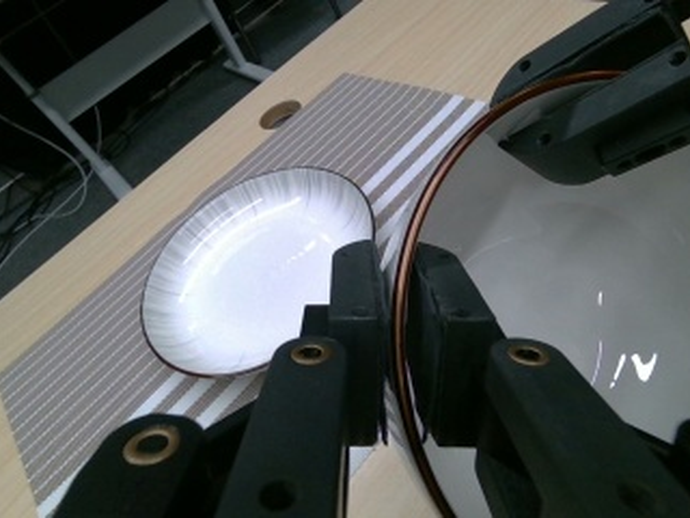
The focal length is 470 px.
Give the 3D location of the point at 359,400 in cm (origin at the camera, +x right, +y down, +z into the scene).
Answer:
(0.2, 2.1, 7.0)

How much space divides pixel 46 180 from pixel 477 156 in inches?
92.39

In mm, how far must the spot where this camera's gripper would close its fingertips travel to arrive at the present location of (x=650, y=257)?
84

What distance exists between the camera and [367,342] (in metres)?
0.069

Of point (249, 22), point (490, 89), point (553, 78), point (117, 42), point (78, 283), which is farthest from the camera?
point (249, 22)

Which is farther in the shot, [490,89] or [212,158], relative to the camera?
[212,158]

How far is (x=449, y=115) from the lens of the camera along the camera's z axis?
409 mm

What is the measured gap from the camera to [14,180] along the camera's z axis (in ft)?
6.556

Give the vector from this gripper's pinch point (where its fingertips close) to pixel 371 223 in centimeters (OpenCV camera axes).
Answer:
(0.7, -3.1, 19.8)

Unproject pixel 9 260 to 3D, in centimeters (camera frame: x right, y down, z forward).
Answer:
(-127.5, 0.4, 178.5)

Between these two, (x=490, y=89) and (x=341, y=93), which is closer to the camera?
(x=490, y=89)

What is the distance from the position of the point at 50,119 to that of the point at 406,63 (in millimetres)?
1685

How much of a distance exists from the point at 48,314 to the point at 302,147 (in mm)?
282

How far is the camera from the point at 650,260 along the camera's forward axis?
5.43 inches

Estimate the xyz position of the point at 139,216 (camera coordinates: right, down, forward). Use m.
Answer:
(-0.210, -0.043, 0.481)

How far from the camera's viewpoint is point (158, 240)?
443 mm

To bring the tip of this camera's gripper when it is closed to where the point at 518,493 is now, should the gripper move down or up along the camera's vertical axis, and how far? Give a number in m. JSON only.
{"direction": "down", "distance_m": 0.023}

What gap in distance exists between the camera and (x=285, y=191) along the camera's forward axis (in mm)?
390

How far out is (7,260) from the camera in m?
1.789

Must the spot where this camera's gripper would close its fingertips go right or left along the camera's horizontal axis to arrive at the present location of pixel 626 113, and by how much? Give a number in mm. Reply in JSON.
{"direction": "right", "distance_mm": 45}

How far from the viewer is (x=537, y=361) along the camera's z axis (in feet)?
0.198

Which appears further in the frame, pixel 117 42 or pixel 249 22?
pixel 249 22

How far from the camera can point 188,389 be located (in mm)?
322

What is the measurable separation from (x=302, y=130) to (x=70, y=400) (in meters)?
0.313

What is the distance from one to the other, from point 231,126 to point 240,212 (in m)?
0.182

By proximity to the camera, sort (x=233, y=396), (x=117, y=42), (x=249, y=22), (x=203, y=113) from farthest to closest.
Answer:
(x=249, y=22)
(x=203, y=113)
(x=117, y=42)
(x=233, y=396)

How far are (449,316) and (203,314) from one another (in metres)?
0.310
